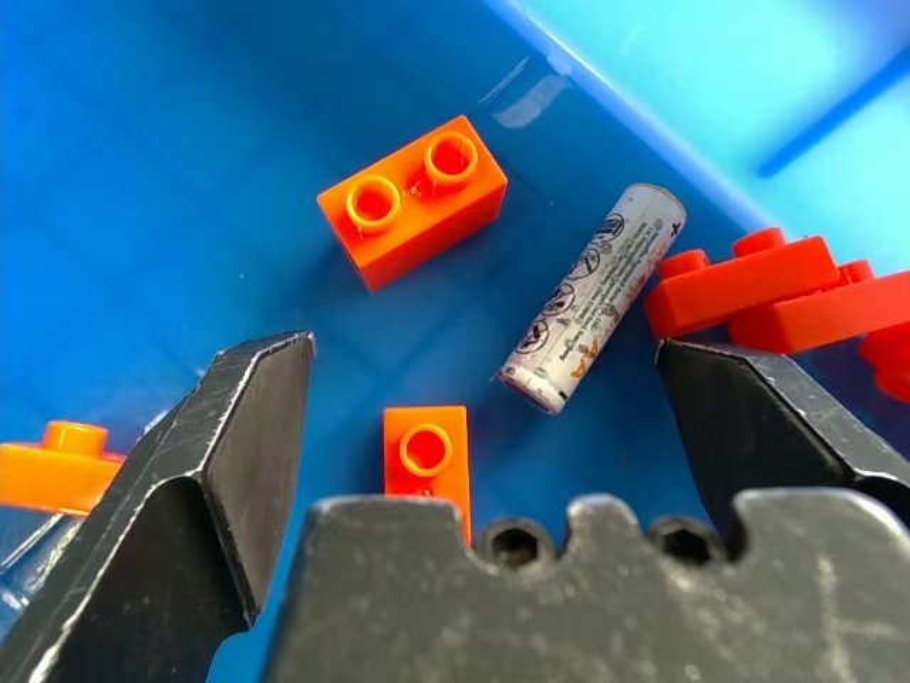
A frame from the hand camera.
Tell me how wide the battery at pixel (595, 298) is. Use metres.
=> about 0.013 metres
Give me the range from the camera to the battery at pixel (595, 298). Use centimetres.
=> about 10.2 centimetres
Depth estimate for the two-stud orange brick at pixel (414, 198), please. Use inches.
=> about 3.9 inches
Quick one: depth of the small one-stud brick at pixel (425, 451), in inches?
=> about 3.9 inches
